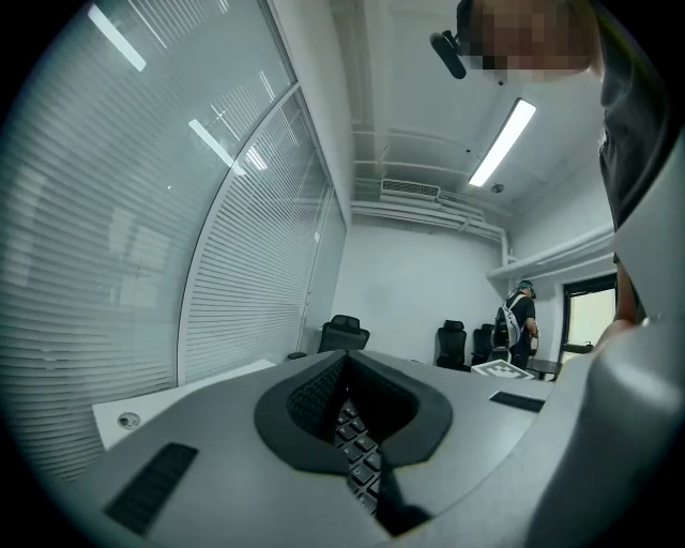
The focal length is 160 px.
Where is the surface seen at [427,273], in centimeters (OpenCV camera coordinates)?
(138.0, -0.3, 245.4)

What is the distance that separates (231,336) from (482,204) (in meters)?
3.51

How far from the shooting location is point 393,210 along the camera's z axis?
2.43m

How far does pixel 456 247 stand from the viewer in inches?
97.36

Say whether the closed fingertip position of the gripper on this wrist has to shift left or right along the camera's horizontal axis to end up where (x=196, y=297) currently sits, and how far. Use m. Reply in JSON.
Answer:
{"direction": "left", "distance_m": 0.532}

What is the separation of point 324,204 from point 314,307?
3.468 feet

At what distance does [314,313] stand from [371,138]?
239.2 cm

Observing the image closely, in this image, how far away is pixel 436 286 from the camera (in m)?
2.40

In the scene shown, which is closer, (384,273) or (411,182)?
(411,182)

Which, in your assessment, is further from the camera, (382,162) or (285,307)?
(382,162)

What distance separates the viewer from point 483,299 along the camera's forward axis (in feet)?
7.43

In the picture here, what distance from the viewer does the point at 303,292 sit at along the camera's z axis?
137.1cm

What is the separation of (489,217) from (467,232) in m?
0.50

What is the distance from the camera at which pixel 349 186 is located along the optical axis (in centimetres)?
219.4

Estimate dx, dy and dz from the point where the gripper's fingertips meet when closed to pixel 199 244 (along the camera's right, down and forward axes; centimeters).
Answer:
(-49.6, -15.3, 33.0)

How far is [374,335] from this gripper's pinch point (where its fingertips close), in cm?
248.2

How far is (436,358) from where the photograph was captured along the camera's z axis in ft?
7.06

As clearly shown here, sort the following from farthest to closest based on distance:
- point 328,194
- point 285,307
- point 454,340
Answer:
point 454,340
point 328,194
point 285,307

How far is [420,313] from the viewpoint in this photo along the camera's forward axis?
2365 millimetres

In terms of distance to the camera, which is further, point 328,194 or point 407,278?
point 407,278

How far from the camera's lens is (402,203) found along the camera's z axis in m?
2.31

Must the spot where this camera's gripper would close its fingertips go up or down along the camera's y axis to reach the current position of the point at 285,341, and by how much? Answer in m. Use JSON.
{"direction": "down", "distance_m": 0.474}

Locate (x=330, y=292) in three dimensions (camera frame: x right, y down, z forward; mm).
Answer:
(-174, 263, 2199)

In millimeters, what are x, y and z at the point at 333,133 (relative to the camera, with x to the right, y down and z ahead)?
(-91, -1351, 1260)

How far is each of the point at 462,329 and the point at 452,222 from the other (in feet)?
5.71

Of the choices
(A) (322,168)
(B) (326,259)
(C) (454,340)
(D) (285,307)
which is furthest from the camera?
(C) (454,340)

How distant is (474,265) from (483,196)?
3.949ft
